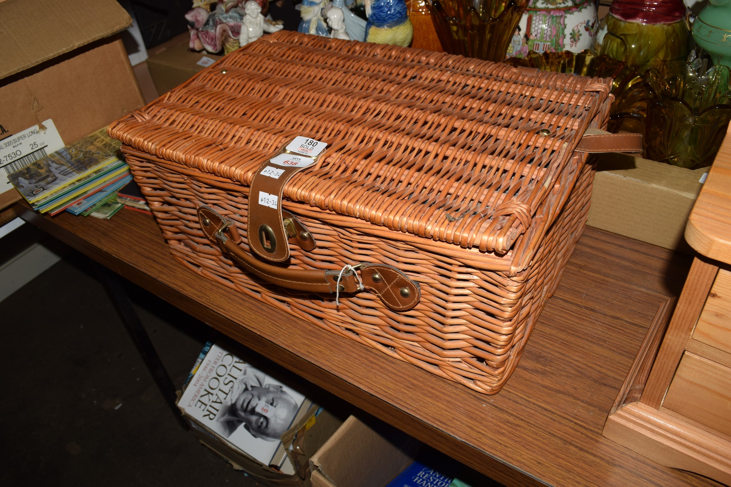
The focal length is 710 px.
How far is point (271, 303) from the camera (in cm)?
79.6
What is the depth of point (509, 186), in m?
0.637
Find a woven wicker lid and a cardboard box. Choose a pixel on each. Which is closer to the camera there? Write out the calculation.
Woven wicker lid: pixel (383, 133), depth ≈ 70.7 cm
Cardboard box: pixel (643, 199), depth ≈ 78.7 cm
Comparison: 70.7 < 78.7
Closer: woven wicker lid
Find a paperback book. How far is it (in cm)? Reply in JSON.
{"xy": [243, 406], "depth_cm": 108.6}
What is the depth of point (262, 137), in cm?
73.6
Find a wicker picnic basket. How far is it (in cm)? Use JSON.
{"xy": [379, 192], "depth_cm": 64.8}
